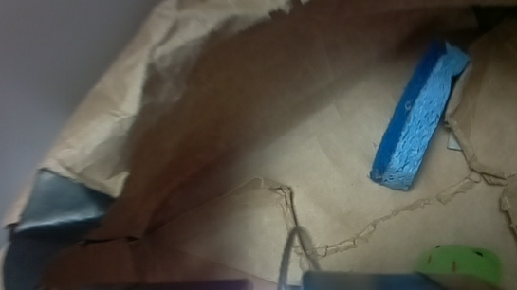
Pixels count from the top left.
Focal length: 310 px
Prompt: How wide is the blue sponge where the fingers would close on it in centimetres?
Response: 2.2 centimeters

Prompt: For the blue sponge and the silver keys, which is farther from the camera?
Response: The silver keys

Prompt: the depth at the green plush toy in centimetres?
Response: 15.9 centimeters

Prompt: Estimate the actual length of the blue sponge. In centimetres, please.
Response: 7.5 centimeters

